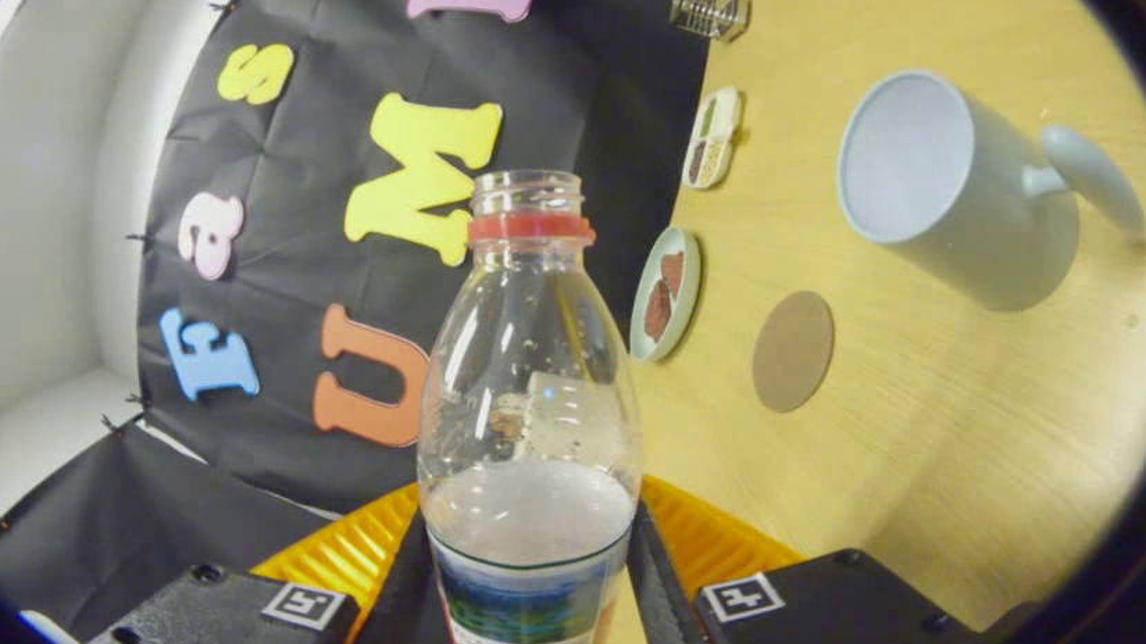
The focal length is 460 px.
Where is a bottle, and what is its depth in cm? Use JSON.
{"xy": [531, 439], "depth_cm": 9.5}
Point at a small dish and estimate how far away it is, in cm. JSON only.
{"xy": [664, 294], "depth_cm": 55.8}
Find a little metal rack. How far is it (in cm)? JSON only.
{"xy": [706, 9], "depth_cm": 46.7}
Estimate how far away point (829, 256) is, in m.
0.266
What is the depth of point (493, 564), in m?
0.090
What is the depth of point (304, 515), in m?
0.903
